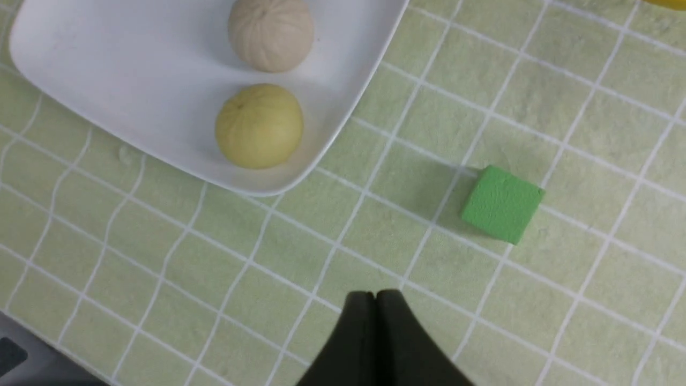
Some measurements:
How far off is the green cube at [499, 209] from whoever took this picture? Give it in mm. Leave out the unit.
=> 272
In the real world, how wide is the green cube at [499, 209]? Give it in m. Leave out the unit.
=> 0.035
